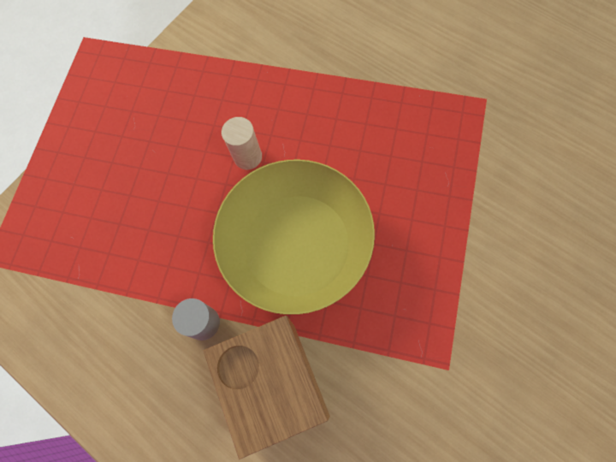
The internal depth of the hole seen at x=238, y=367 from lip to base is 7 mm.
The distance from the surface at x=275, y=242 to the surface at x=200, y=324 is 102 mm.
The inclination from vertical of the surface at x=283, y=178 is 32°.
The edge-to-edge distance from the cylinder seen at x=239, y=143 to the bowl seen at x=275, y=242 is 25 mm.
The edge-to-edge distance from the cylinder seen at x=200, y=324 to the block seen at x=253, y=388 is 20 mm.
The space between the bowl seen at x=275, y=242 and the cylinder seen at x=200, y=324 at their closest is 27 mm.
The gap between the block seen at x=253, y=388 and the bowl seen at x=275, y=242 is 4 mm.
